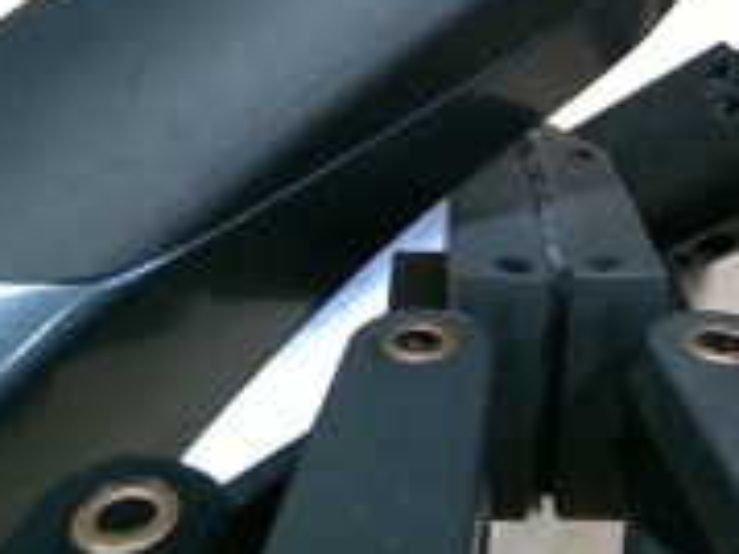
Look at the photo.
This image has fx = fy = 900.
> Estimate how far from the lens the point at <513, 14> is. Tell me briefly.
The point at <513, 14> appears at a camera distance of 7.5 centimetres.
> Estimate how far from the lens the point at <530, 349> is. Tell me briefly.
The point at <530, 349> appears at a camera distance of 7.7 centimetres.
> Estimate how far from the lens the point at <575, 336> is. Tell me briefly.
The point at <575, 336> appears at a camera distance of 7.4 centimetres.
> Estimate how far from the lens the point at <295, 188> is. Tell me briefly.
The point at <295, 188> appears at a camera distance of 7.2 centimetres.
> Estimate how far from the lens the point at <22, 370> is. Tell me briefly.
The point at <22, 370> appears at a camera distance of 6.5 centimetres.
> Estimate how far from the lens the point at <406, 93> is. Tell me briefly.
The point at <406, 93> appears at a camera distance of 7.4 centimetres.
